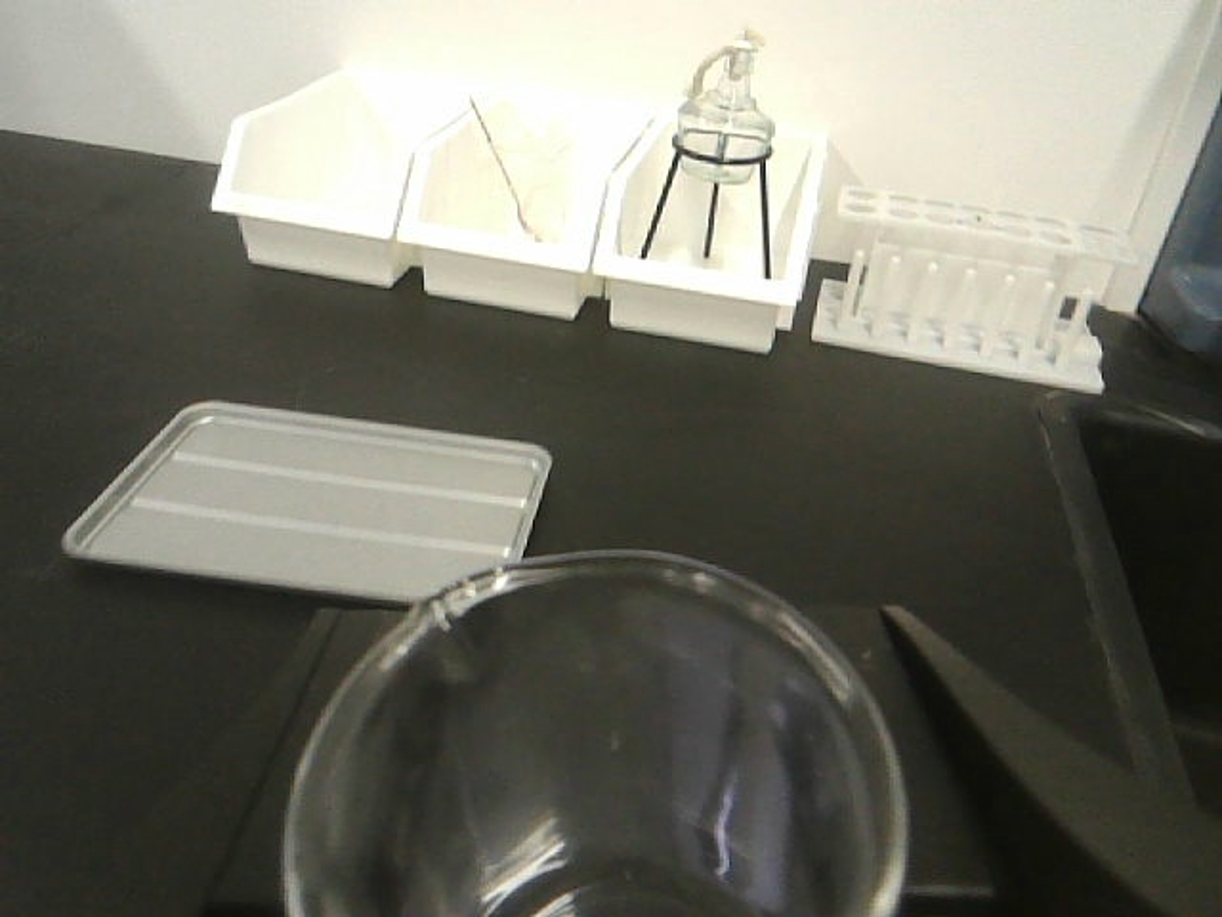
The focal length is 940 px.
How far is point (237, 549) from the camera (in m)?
0.505
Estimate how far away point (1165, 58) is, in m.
0.756
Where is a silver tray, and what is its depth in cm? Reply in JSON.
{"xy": [249, 495], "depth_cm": 54.1}
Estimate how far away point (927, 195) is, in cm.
85.4
